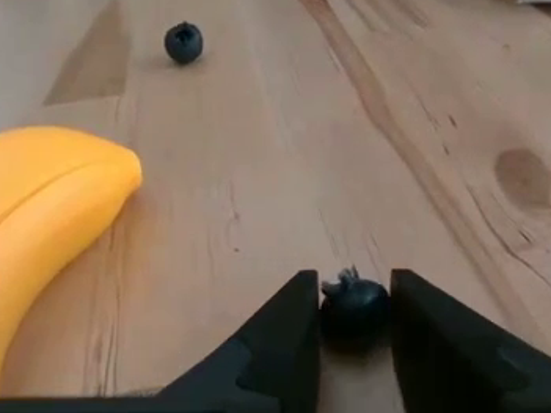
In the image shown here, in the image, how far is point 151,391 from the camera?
10.2 centimetres

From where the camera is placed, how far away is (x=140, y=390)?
102 mm

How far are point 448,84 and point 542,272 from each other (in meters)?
0.09

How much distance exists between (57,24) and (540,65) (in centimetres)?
22.2

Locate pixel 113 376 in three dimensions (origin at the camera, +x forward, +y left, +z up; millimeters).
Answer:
(105, 32, -34)

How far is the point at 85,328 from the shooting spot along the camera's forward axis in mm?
115

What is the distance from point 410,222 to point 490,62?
9.6 cm

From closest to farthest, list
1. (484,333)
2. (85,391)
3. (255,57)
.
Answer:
1. (484,333)
2. (85,391)
3. (255,57)

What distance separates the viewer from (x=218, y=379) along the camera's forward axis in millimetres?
63

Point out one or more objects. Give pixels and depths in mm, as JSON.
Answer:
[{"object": "tiny dark berry", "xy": [352, 310], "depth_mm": 99}]

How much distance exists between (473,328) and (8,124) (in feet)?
0.57

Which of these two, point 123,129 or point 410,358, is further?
point 123,129

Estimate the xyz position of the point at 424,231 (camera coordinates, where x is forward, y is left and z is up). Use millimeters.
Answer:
(126, -38, -6)

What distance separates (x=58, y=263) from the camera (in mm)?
119

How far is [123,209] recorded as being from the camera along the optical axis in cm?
14.4

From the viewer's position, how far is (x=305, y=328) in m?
0.08

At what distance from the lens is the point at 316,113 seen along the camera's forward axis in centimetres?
17.2

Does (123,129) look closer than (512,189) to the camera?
No
